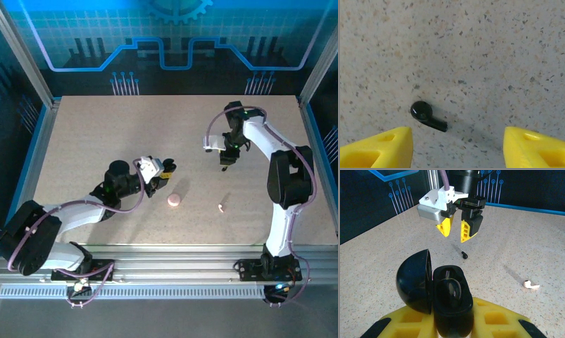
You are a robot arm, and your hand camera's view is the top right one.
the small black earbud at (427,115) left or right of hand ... Left.
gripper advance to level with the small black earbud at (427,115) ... 0.05 m.
